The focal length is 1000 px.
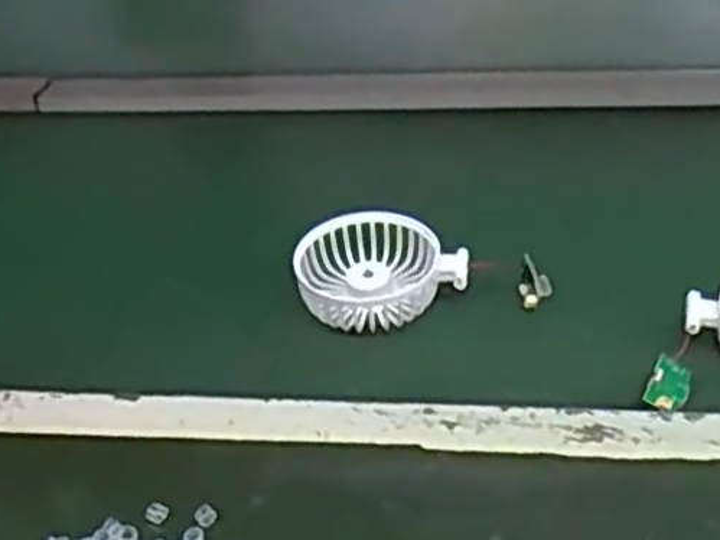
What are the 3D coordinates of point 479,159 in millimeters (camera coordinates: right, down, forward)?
(115, -106, 957)

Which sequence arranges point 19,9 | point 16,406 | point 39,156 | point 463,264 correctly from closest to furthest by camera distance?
point 16,406, point 463,264, point 39,156, point 19,9

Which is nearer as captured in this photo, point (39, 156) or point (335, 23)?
point (39, 156)

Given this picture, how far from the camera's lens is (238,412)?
0.542 metres

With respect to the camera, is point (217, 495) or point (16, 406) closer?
point (217, 495)

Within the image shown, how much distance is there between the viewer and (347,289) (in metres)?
0.623

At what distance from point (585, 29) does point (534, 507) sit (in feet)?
2.990

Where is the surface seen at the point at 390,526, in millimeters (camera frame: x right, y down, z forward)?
(14, 118, 460)

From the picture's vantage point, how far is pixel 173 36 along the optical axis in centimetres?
124.0

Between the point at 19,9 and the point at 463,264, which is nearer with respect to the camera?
the point at 463,264

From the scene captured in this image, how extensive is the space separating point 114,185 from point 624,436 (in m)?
0.538

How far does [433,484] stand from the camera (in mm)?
477

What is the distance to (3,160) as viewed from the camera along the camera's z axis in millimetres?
854

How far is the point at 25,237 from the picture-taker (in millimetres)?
855

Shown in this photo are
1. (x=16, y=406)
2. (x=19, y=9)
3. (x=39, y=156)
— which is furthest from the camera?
(x=19, y=9)

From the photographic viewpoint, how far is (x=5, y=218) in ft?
2.786

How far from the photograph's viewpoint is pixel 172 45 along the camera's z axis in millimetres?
1245

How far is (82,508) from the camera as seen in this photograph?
1.564 ft

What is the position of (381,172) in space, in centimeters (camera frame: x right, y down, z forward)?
(2.1, -9.3, 95.4)

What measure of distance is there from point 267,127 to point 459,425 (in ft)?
1.535

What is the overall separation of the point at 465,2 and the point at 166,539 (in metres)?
0.945

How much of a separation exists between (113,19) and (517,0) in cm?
49.9

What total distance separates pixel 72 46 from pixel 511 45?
1.795 ft
